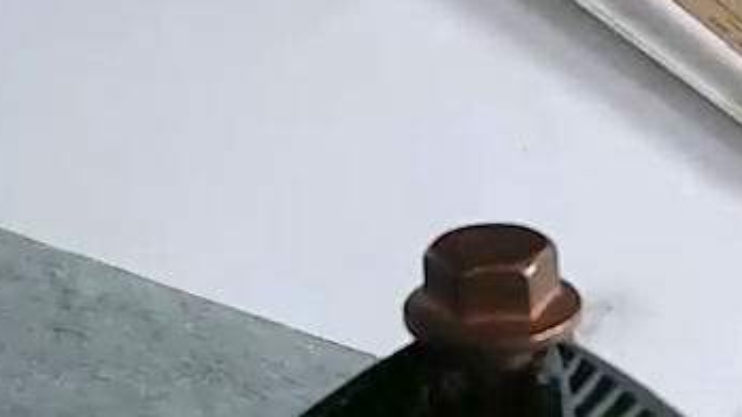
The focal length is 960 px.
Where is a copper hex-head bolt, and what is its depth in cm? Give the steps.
Pixel: (492, 294)
Opposite edges: (419, 289), (572, 289)
Size in pixels = 572 - 419 = 153 px
True size ~ 2.0 cm
Depth = focal length * true size / size in pixels = 960 * 2.0 / 153 = 12.5 cm
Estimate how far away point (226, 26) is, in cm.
45.2
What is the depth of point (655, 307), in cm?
66.5
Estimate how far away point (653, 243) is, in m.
0.640
